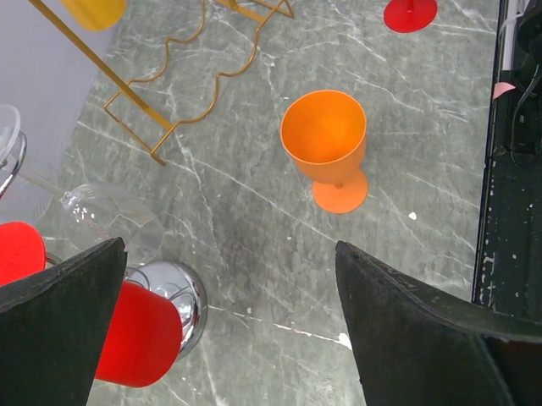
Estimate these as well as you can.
Point column 201, row 298 sits deeper in the scene than point column 340, row 266, by 0.36 meters.
The straight-line distance between point column 3, row 155 and point column 164, row 180 is 0.38 meters.
Of point column 324, row 111 and point column 409, row 216, the one farther from the camera is point column 409, row 216.
Comparing point column 164, row 180 with point column 3, row 155, the nearer to the camera is point column 3, row 155.
The camera's distance to point column 417, row 269 comes out to 0.45 meters.
In the real scene, point column 201, row 298 and point column 324, row 111 are separated by 0.30 meters, point to point.
